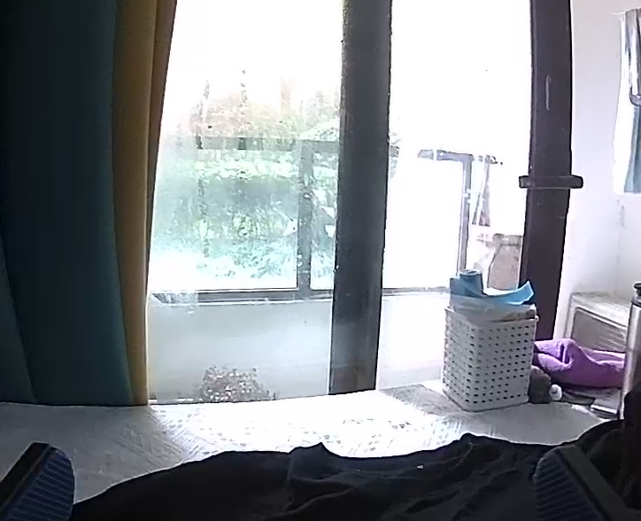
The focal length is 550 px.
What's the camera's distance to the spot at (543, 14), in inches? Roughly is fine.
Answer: 30 inches
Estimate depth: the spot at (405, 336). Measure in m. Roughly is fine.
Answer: 0.80 metres
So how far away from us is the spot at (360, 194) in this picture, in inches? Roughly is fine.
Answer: 29 inches
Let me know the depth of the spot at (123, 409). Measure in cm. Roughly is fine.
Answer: 60 centimetres
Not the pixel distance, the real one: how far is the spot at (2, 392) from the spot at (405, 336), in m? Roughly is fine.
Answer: 0.57 metres
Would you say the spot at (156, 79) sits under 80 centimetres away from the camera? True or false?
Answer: true
